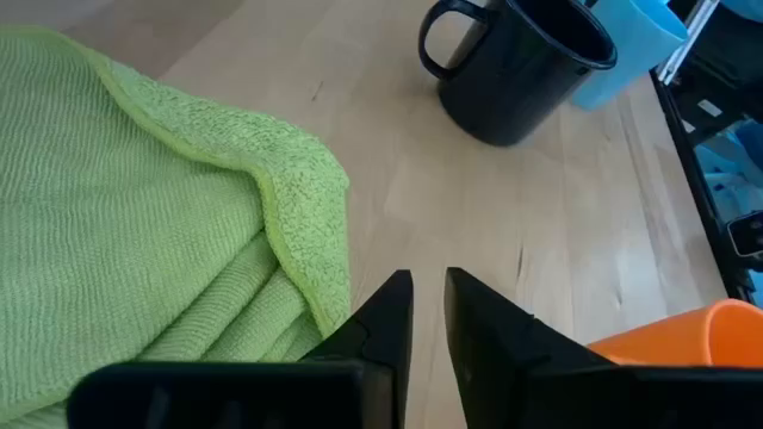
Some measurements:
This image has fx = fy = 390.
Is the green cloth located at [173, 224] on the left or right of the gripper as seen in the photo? left
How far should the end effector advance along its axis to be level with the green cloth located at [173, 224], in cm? 3.4
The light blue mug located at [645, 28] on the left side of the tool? No.
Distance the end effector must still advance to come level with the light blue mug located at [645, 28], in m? 0.270
